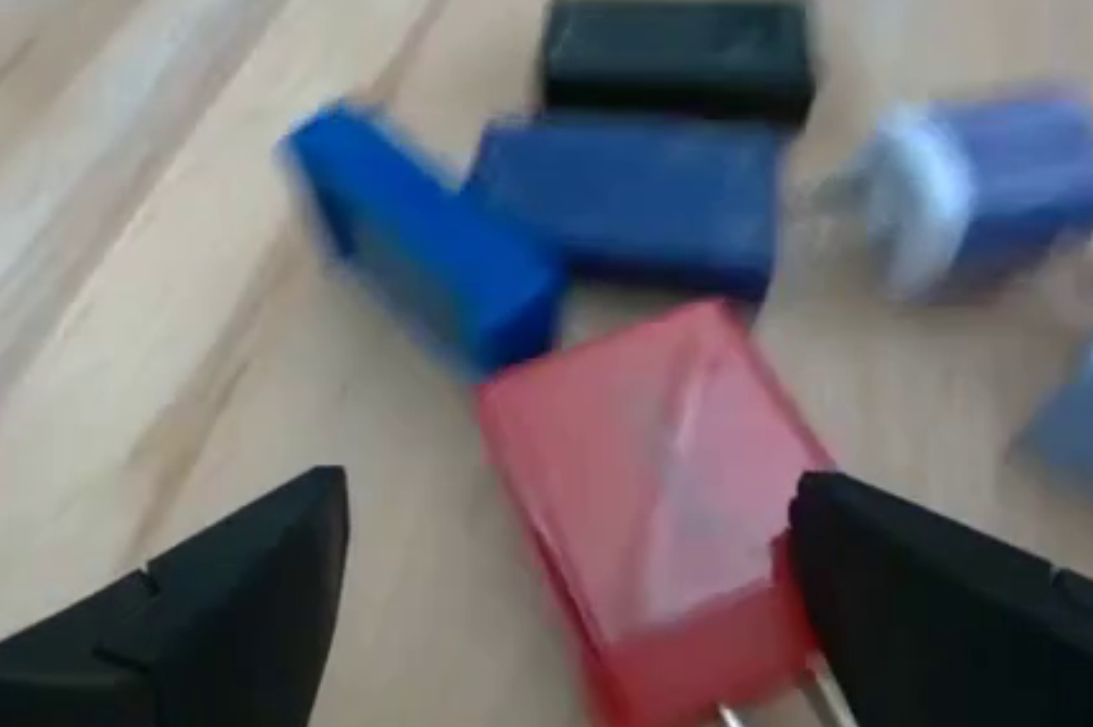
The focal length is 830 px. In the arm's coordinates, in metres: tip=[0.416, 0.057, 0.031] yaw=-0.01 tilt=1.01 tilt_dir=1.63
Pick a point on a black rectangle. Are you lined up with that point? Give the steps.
Black rectangle: pixel (677, 49)
Spot straight below the gripper: (566, 522)
Error right in the picture ≈ 0.031 m
Error up in the picture ≈ 0.112 m
Picture right, in the arm's axes = (cos(yaw), sin(yaw)) = (cos(-0.01), sin(-0.01)) = (1.000, -0.010)
Picture up, in the arm's axes = (-sin(yaw), cos(yaw)) = (0.010, 1.000)
Move = error right × picture right + error up × picture up = 0.031 × (1.000, -0.010) + 0.112 × (0.010, 1.000) = (0.032, 0.112) m
Goal = tip + move = (0.416, 0.057) + (0.032, 0.112) = (0.448, 0.169) m
Length of the move = √(0.032² + 0.112²) = 0.116 m
Lined up (within 0.02 m)? 0.116 ≥ 0.02, so no
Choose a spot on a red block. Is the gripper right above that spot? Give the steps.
Red block: pixel (664, 507)
Spot straight below the gripper: (566, 522)
Error right in the picture ≈ 0.014 m
Error up in the picture ≈ 0.001 m
Picture right, in the arm's axes = (cos(yaw), sin(yaw)) = (cos(-0.01), sin(-0.01)) = (1.000, -0.010)
Picture up, in the arm's axes = (-sin(yaw), cos(yaw)) = (0.010, 1.000)
Move = error right × picture right + error up × picture up = 0.014 × (1.000, -0.010) + 0.001 × (0.010, 1.000) = (0.014, 0.001) m
Goal = tip + move = (0.416, 0.057) + (0.014, 0.001) = (0.430, 0.058) m
Length of the move = √(0.014² + 0.001²) = 0.014 m
Lined up (within 0.02 m)? 0.014 < 0.02, so yes
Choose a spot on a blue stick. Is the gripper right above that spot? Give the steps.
Blue stick: pixel (420, 235)
Spot straight below the gripper: (566, 522)
Error right in the picture ≈ -0.021 m
Error up in the picture ≈ 0.048 m
Picture right, in the arm's axes = (cos(yaw), sin(yaw)) = (cos(-0.01), sin(-0.01)) = (1.000, -0.010)
Picture up, in the arm's axes = (-sin(yaw), cos(yaw)) = (0.010, 1.000)
Move = error right × picture right + error up × picture up = -0.021 × (1.000, -0.010) + 0.048 × (0.010, 1.000) = (-0.021, 0.048) m
Goal = tip + move = (0.416, 0.057) + (-0.021, 0.048) = (0.395, 0.105) m
Length of the move = √((-0.021)² + 0.048²) = 0.052 m
Lined up (within 0.02 m)? 0.052 ≥ 0.02, so no
